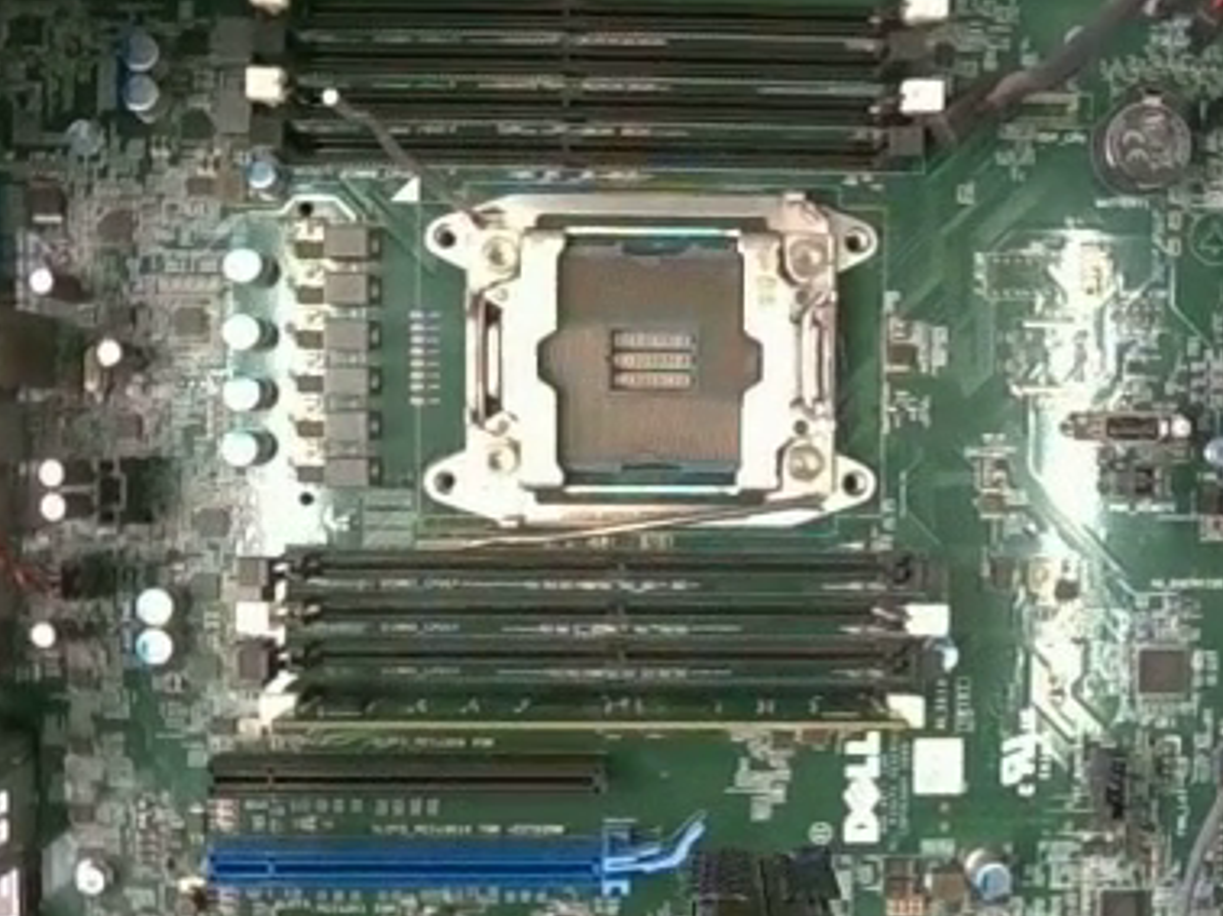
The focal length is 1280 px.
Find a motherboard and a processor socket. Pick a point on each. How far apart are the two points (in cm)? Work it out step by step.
Motherboard: at (596, 458), depth ≈ 29.4 cm
Processor socket: at (651, 331), depth ≈ 29.3 cm
Gap in the image plane ≈ 3.2 cm
Depth gap = 29.4 - 29.3 = 0.1 cm
Distance = sqrt(gap in the image plane^2 + depth gap^2) = sqrt(3.2^2 + 0.1^2) = 3.2 cm
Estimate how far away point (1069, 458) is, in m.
0.30
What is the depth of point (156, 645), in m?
0.29
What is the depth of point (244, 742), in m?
0.30
